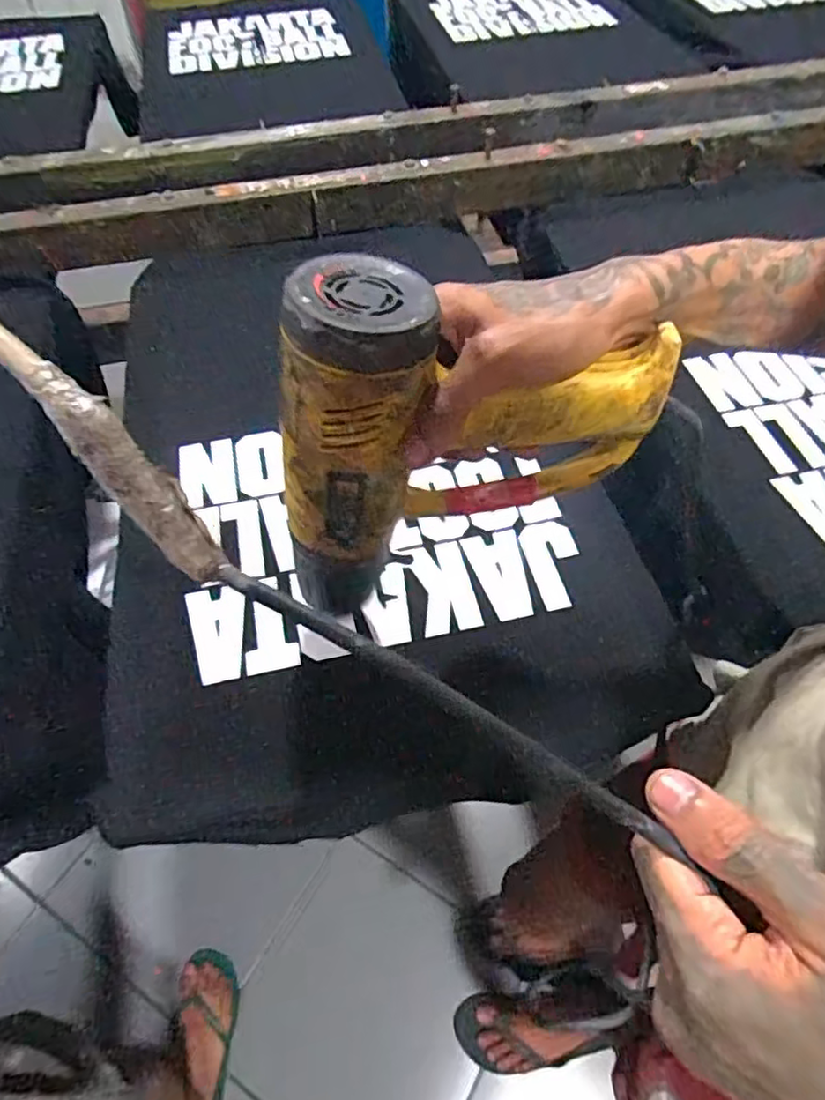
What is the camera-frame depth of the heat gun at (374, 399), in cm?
35.0
